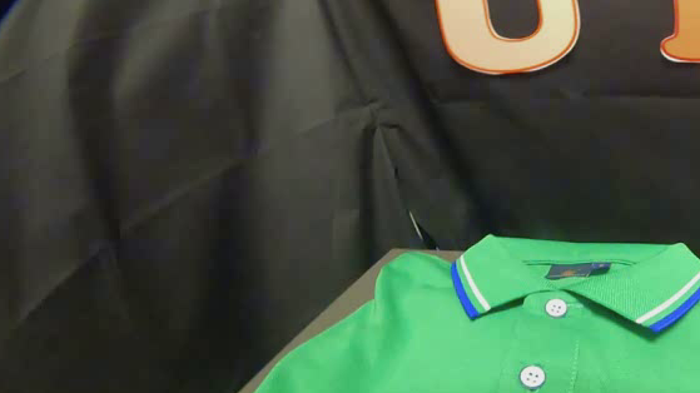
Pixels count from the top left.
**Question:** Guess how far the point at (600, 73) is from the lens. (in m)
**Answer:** 0.642

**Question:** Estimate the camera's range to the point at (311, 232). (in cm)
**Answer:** 92.2

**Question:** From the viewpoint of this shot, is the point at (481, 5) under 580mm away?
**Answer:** no

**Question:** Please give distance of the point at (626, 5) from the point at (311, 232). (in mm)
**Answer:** 827

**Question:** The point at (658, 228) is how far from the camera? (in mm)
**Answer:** 676

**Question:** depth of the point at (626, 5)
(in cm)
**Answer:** 55.4

